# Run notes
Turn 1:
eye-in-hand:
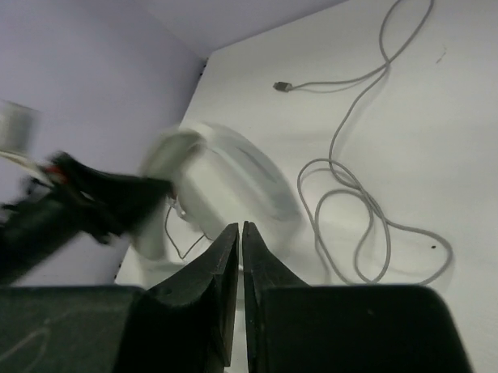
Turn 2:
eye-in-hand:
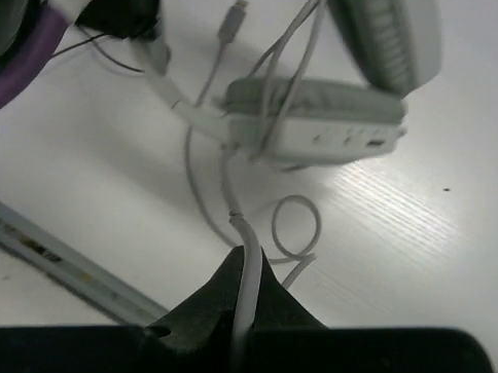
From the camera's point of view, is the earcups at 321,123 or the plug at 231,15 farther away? plug
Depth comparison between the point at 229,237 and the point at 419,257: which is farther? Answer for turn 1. point at 419,257
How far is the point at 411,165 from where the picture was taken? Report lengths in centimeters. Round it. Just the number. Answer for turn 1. 40
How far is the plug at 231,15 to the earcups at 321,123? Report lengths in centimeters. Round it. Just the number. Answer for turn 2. 24
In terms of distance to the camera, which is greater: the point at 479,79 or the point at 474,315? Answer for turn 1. point at 479,79
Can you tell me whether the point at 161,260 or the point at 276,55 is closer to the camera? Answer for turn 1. point at 161,260
